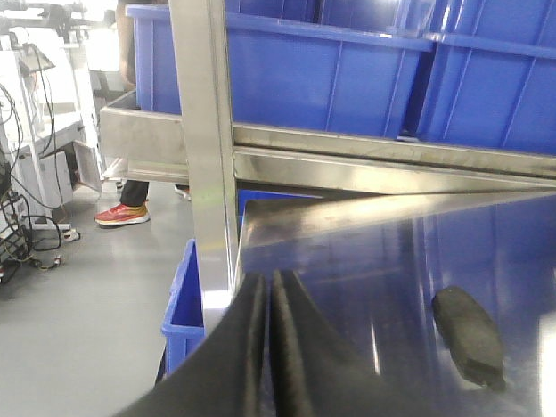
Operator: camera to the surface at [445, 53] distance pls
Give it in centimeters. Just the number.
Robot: 64.7
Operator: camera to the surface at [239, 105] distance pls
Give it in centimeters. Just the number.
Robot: 68.7
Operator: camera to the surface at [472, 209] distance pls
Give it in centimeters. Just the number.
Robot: 57.0
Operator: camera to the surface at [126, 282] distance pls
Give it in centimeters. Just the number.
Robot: 185.5
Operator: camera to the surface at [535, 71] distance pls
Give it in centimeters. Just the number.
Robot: 65.1
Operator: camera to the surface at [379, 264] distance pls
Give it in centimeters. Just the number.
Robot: 45.2
